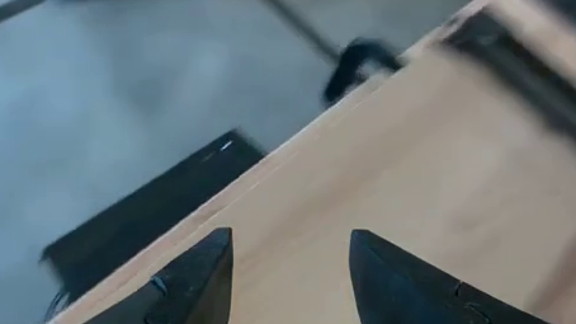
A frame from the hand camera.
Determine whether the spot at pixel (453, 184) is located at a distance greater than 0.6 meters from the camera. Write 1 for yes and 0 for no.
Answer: 0
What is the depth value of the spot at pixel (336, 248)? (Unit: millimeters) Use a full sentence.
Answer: The range from the camera to the spot at pixel (336, 248) is 296 millimeters.
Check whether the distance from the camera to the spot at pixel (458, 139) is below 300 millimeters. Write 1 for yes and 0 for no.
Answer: 0
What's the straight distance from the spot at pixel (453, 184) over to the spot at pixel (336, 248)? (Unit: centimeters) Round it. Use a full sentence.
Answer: The spot at pixel (453, 184) and the spot at pixel (336, 248) are 12 centimeters apart.
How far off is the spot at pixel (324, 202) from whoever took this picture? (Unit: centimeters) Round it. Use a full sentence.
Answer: From the lens, the spot at pixel (324, 202) is about 31 centimeters away.
